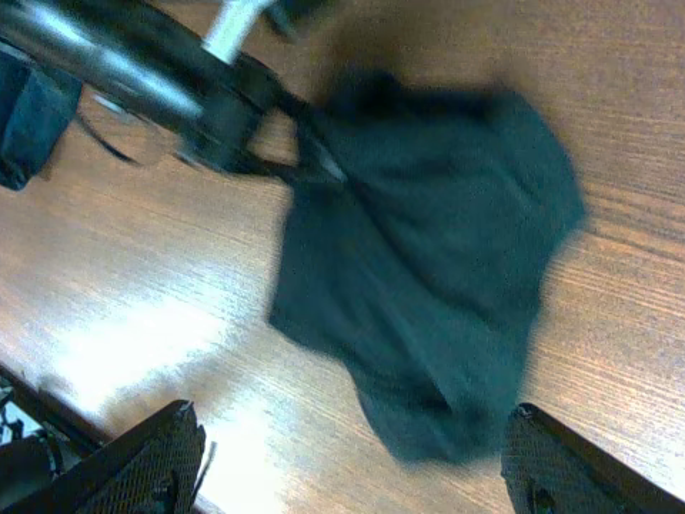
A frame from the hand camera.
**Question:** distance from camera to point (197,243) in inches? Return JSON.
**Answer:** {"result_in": 16.3}

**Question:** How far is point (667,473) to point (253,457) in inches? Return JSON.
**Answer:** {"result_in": 11.4}

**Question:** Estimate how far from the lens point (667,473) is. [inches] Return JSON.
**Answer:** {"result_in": 9.5}

